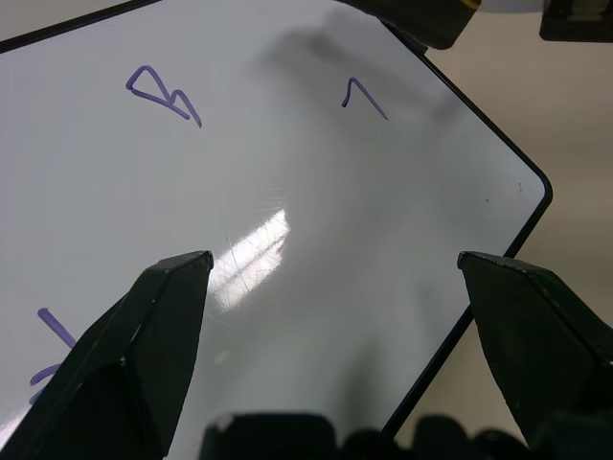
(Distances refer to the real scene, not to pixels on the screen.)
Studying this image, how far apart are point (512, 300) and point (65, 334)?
121mm

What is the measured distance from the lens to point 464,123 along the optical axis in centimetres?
20.1

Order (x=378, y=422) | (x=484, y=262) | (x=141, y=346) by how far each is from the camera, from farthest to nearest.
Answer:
(x=378, y=422), (x=484, y=262), (x=141, y=346)

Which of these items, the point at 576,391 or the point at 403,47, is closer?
the point at 576,391

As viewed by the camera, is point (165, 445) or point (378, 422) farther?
point (378, 422)

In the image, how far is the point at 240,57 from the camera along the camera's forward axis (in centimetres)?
17.9

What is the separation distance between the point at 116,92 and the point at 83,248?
2.75 inches

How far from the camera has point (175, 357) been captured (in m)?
0.075

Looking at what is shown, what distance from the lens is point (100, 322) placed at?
0.219 ft

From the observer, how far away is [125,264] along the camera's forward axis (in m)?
0.127

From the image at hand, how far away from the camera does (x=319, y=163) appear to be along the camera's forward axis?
0.553 ft

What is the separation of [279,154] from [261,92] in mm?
34

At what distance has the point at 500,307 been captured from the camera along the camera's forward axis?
0.280 feet

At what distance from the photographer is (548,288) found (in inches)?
2.84

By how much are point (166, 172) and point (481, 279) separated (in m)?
0.116

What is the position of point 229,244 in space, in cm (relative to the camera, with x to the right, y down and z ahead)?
(-2.8, 0.4, 14.1)

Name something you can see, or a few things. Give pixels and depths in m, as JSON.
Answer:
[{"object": "short tick", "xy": [372, 101], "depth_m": 0.191}, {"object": "cross", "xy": [57, 328], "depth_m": 0.113}]

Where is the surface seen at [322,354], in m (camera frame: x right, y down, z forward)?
(0.006, 0.042, 0.132)
